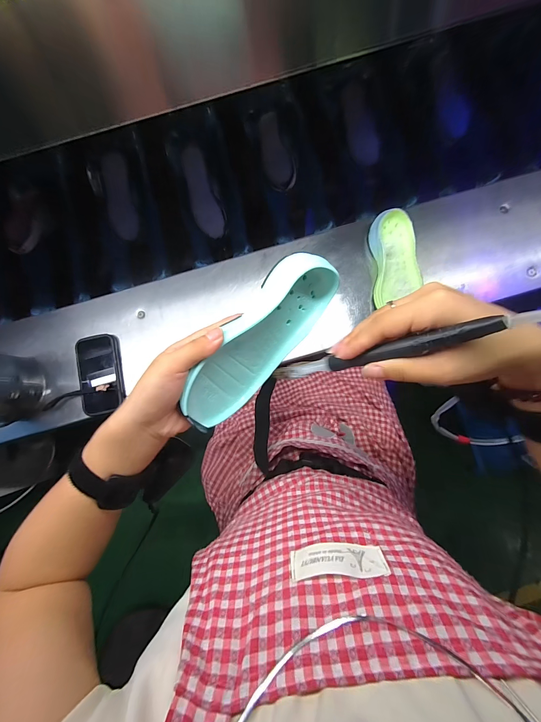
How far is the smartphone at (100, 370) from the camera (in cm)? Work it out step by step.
Opposite edges: (95, 336), (106, 414)
Real size across the view ≈ 16.0 cm
Apparent size = √((106 - 95)² + (414 - 336)²) = 79 px
Focal length ≈ 280 px
Depth = focal length × real size / apparent size = 280 × 16.0 / 79 = 56.7 cm
